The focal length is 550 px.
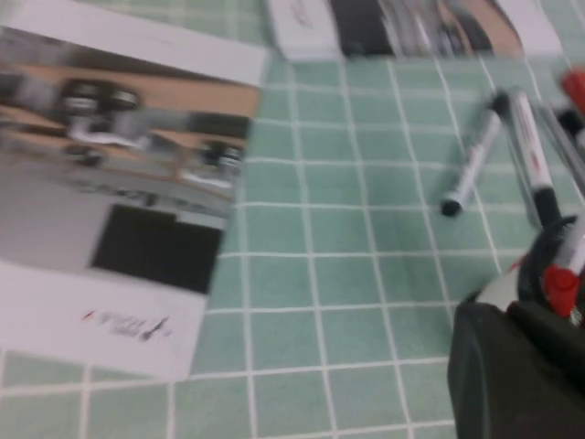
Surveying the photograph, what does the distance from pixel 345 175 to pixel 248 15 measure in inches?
7.19

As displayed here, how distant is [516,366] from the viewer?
0.084 m

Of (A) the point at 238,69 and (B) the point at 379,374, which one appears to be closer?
(B) the point at 379,374

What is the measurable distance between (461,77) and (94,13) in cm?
32.2

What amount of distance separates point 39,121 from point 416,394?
317mm

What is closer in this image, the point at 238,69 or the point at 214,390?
the point at 214,390

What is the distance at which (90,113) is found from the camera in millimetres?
408

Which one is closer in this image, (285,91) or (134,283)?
(134,283)

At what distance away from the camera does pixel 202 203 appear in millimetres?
386

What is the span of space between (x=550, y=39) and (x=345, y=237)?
0.326 metres

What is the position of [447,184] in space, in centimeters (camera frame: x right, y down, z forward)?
(12.7, -3.4, 43.9)

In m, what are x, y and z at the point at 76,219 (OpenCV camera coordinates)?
(-0.137, -0.005, 0.364)

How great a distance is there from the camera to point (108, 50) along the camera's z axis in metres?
0.442

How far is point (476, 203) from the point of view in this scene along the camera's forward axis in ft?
1.421

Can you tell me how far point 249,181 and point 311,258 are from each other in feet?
0.243

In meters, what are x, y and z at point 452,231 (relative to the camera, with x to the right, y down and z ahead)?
(0.125, 0.004, 0.417)

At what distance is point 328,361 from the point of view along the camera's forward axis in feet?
1.150

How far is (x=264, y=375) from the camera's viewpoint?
339mm

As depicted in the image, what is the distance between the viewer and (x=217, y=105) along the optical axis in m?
0.433

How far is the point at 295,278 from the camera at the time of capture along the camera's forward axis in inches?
14.72

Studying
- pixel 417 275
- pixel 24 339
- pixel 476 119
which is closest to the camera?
pixel 24 339

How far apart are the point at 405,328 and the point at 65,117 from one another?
282 mm

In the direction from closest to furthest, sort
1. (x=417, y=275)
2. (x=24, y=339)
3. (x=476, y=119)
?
(x=24, y=339) < (x=417, y=275) < (x=476, y=119)
